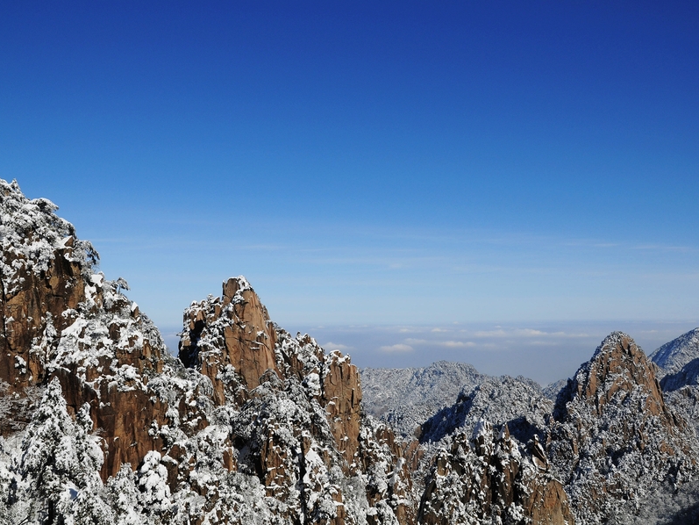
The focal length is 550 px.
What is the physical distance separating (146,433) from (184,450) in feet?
14.8

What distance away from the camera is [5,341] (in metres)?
53.0

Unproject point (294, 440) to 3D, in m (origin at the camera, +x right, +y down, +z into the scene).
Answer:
(-7.14, 22.75, 70.14)

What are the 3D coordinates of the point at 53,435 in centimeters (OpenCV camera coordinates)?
(-1805, 1053, 3306)

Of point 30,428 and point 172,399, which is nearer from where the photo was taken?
point 30,428

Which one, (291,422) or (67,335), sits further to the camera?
(291,422)

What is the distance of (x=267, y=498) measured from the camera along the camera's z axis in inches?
2639

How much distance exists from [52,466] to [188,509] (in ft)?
89.8

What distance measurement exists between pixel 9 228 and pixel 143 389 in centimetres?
2122

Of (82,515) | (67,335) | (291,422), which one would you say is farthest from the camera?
(291,422)

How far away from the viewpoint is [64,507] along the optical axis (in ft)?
103

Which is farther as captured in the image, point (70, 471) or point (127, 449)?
point (127, 449)

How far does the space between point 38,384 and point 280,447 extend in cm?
2932

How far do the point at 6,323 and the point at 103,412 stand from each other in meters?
12.7

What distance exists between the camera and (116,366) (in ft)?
185

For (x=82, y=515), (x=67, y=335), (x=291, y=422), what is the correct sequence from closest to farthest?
(x=82, y=515) < (x=67, y=335) < (x=291, y=422)

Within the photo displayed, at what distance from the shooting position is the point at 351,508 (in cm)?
7101

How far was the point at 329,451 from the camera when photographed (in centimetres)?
7459

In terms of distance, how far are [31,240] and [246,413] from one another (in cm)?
3449

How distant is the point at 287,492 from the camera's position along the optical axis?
223 ft

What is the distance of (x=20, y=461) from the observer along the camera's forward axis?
32838 millimetres

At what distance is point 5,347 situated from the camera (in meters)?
52.9

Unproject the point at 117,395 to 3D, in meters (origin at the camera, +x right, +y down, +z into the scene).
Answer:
(-23.79, 13.63, 55.87)
